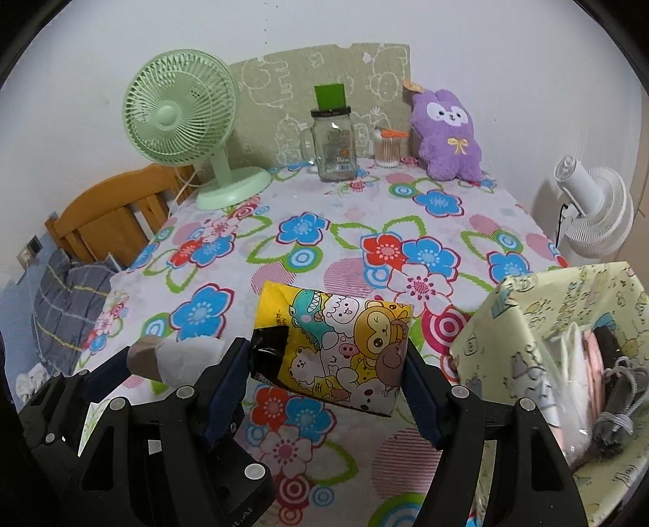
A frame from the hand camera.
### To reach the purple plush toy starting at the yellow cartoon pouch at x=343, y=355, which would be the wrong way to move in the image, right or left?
left

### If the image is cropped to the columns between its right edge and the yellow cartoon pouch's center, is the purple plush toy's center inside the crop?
yes

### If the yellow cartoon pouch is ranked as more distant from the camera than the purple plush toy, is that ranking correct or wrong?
wrong

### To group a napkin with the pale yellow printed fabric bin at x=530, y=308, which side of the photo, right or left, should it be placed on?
right

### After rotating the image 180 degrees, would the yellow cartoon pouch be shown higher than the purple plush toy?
yes

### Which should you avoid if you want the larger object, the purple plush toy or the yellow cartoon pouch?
the yellow cartoon pouch

